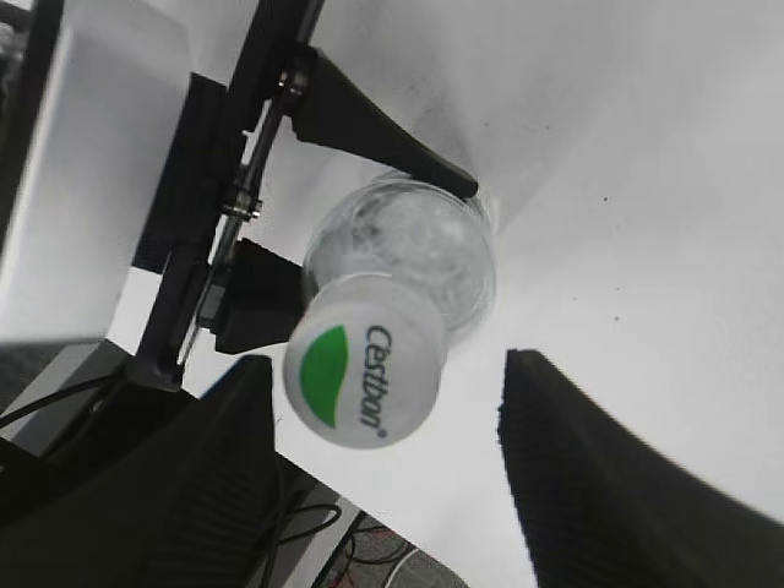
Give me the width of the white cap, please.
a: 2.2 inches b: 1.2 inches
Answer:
b
